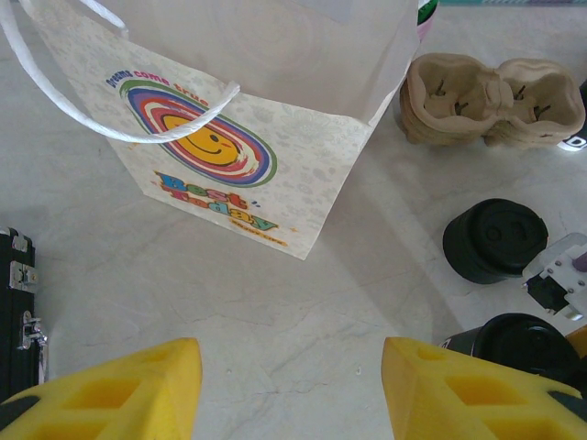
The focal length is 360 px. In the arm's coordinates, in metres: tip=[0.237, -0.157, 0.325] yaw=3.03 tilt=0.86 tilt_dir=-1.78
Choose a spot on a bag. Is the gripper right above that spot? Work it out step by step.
Bag: pixel (260, 169)
Going straight down, the gripper lands at: (257, 368)
Error right in the picture ≈ -0.007 m
Error up in the picture ≈ 0.132 m
Picture right, in the arm's axes = (cos(yaw), sin(yaw)) = (cos(3.03), sin(3.03)) = (-0.994, 0.111)
Picture up, in the arm's axes = (-sin(yaw), cos(yaw)) = (-0.111, -0.994)
Move = error right × picture right + error up × picture up = -0.007 × (-0.994, 0.111) + 0.132 × (-0.111, -0.994) = (-0.008, -0.132) m
Target = tip + move = (0.237, -0.157) + (-0.008, -0.132) = (0.229, -0.289) m
Distance to move = √((-0.008)² + (-0.132)²) = 0.132 m
Lined up (within 0.02 m)? 0.132 ≥ 0.02, so no
